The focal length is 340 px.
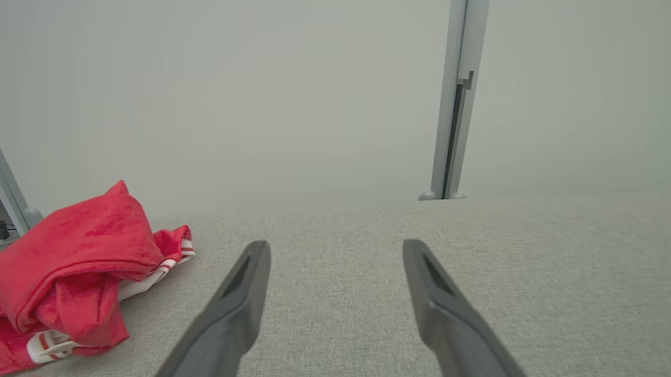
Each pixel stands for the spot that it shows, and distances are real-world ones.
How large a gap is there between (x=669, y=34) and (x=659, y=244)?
564 millimetres

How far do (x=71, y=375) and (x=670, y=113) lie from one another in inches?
42.12

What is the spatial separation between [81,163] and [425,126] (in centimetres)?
76.5

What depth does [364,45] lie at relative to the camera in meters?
0.671

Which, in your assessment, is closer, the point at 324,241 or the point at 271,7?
the point at 324,241

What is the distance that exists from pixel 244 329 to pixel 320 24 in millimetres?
670

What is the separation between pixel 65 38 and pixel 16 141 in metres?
0.268

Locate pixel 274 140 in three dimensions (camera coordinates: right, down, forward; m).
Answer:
(-0.132, -0.102, 0.743)

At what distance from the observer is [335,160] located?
761mm

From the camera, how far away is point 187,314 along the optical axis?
273mm

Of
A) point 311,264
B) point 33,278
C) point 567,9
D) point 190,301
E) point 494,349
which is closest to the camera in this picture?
point 494,349

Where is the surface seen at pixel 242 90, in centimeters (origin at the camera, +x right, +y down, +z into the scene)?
(-18.6, -19.5, 70.1)

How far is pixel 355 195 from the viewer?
2.610 feet

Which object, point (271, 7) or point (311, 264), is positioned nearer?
point (311, 264)

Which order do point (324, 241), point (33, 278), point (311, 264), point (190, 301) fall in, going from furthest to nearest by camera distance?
point (324, 241), point (311, 264), point (190, 301), point (33, 278)

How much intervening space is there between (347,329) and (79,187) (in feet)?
2.664

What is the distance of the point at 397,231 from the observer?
38.2cm

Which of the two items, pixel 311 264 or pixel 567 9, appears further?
pixel 567 9

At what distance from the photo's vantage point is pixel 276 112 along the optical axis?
719mm

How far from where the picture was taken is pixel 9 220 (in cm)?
124.9

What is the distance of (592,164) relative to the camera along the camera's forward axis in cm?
74.6

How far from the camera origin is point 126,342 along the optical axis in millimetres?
249

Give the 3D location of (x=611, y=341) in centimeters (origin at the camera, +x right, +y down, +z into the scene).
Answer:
(19.9, 11.0, 22.0)
